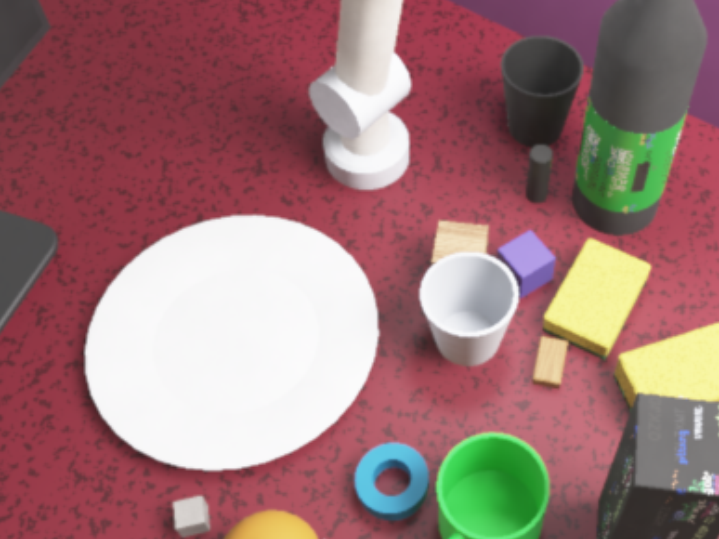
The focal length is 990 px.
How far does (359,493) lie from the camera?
2.674ft

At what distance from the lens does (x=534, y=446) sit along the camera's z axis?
842 mm

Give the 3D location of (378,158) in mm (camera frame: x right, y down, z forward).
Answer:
(20, -109, 979)

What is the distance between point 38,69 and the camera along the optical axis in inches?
44.19

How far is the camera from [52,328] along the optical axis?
94.6 cm

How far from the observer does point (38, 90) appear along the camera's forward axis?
1106mm

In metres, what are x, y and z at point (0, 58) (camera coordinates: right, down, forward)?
(-0.324, -0.194, 0.958)

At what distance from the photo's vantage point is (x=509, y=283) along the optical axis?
845 millimetres

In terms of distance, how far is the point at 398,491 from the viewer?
0.833 meters

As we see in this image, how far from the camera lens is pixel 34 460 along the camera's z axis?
0.878 meters

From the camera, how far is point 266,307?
0.934 metres

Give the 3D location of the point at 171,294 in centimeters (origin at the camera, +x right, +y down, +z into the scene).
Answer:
(-17.0, 2.3, 94.8)
